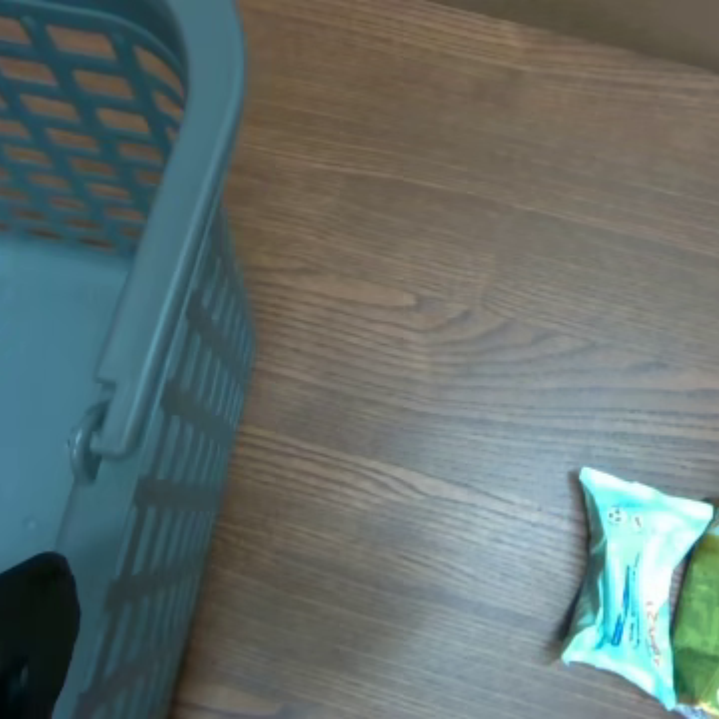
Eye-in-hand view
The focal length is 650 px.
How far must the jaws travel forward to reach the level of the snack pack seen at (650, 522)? 25.8 centimetres
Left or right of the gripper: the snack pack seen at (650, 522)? right
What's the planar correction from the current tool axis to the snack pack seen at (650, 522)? right by 15.6 centimetres and down by 20.3 centimetres
